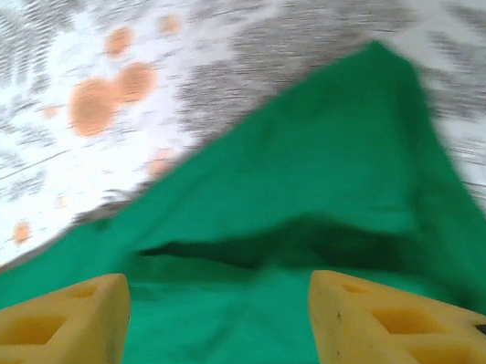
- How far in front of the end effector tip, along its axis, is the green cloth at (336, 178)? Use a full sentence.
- The axial distance from the jaws to the green cloth at (336, 178) is 0.102 m.
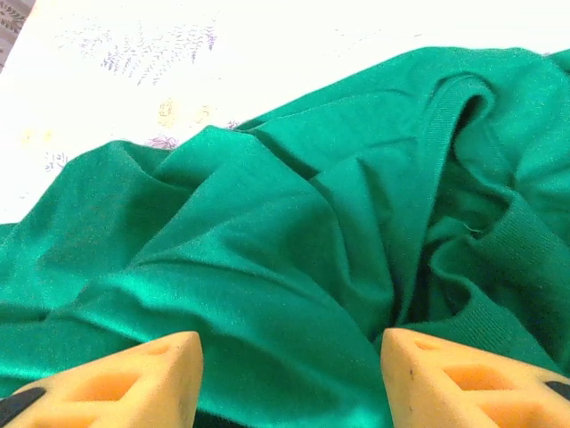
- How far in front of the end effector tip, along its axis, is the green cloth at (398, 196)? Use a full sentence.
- The axial distance from the jaws to the green cloth at (398, 196) is 0.085 m.
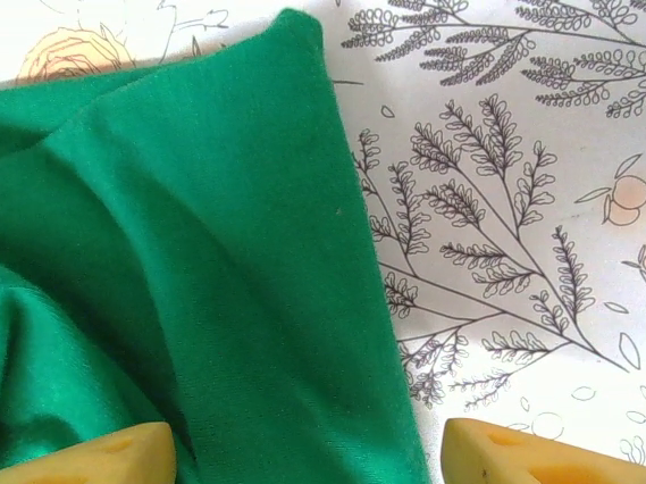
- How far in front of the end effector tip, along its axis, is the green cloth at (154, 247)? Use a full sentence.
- The axial distance from the jaws to the green cloth at (154, 247) is 0.034 m.
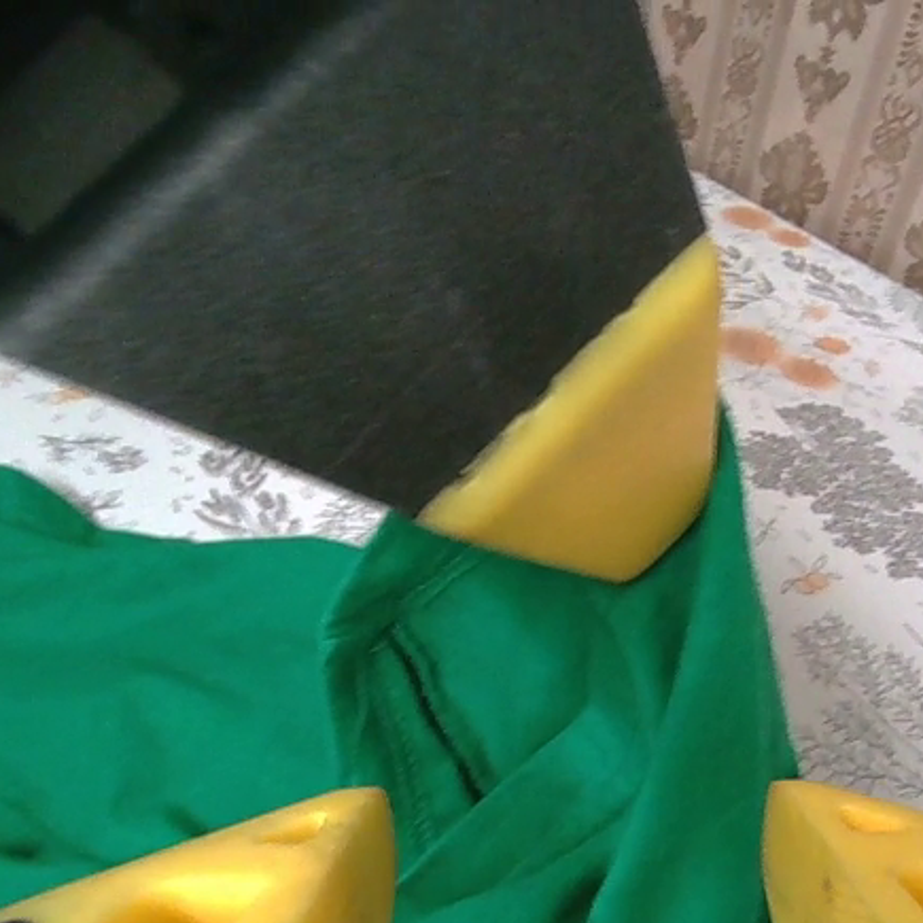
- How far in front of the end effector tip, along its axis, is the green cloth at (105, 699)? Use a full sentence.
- The axial distance from the jaws to the green cloth at (105, 699) is 0.148 m.
